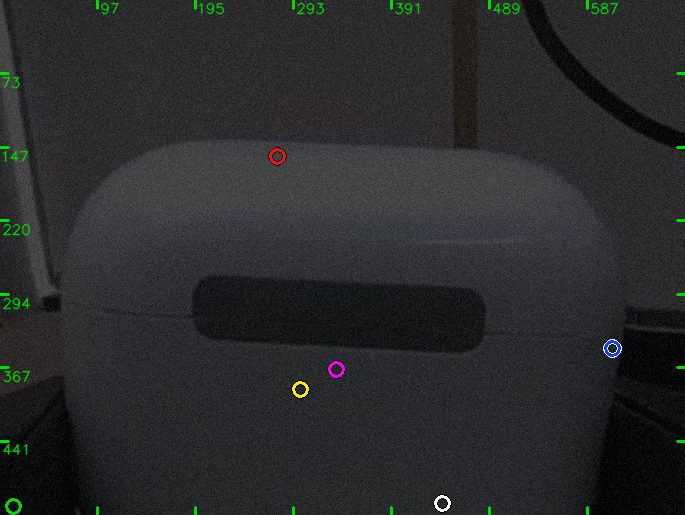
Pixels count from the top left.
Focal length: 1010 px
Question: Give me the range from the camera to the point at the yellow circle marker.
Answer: It's about 8.8 cm away.

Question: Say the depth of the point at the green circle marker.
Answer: The point at the green circle marker sits about 7.6 cm away.

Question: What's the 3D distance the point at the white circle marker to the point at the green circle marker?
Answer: 3.7 cm or so.

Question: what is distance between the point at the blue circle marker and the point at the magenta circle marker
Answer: 2.4 cm or so.

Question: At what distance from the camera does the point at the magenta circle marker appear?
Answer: I'd estimate 8.7 cm.

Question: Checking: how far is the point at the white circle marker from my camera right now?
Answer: Close to 8.9 cm.

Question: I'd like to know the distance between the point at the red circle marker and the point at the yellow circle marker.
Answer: Somewhere around 2.1 cm.

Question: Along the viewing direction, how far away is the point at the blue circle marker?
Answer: Maybe 9.0 cm.

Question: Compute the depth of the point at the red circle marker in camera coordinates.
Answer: 9.1 cm, roughly.

